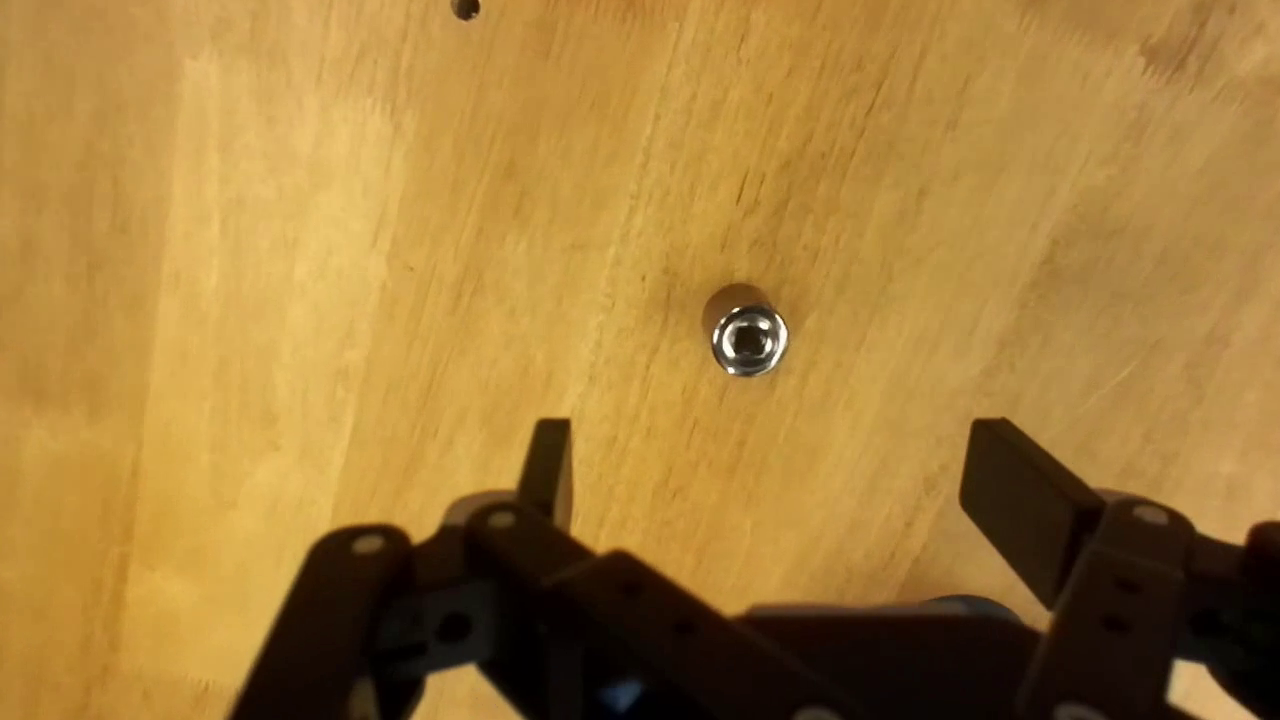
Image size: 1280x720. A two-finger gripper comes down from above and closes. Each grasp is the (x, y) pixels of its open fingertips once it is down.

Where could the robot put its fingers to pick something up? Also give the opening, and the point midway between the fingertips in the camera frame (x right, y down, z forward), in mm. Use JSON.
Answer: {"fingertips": [[683, 353], [802, 292]], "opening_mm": 48, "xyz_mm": [36, -14, 265]}

